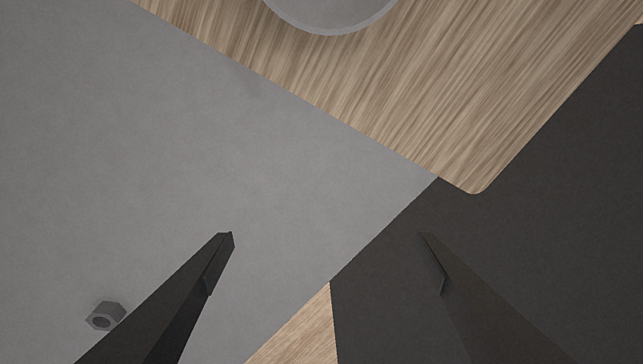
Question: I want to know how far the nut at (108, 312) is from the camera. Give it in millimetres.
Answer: 234 millimetres

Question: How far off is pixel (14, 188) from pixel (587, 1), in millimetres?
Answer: 435 millimetres

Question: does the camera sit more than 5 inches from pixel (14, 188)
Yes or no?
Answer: Yes

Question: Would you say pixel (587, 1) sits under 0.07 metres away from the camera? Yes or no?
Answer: No

